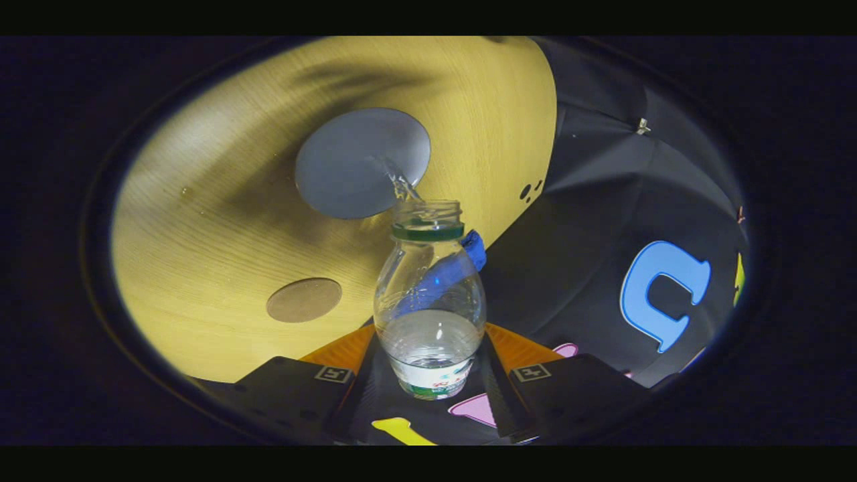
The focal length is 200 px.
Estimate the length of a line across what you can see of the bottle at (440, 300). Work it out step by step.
Physical span ≈ 6.1 cm
Endpoints: (374, 300), (485, 300)
Span in the image = 485 - 374 = 111 px
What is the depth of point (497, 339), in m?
0.11
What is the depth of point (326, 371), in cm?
6.9
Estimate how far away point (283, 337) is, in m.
0.20
